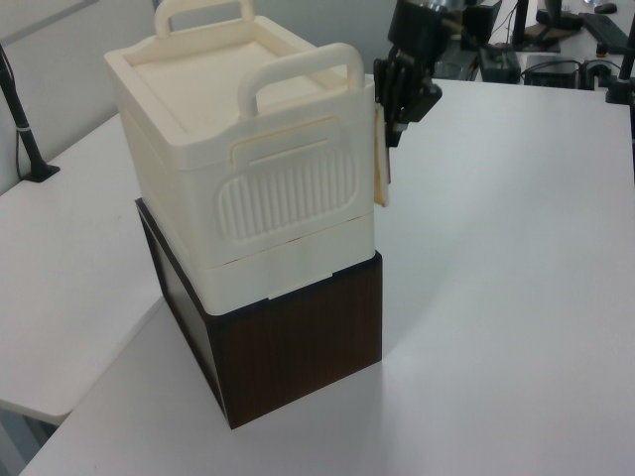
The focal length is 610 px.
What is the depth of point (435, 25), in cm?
70.4
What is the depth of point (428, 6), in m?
0.700
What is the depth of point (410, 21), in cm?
70.8
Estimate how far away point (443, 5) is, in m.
0.699
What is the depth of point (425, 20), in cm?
70.1
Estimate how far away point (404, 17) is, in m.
0.712
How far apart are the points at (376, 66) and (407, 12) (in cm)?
11.1
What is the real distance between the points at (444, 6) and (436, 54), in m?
0.054
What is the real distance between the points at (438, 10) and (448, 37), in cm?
3.7
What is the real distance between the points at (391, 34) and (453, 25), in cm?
7.4
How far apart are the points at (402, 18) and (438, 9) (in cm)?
4.2
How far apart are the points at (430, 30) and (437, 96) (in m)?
0.076
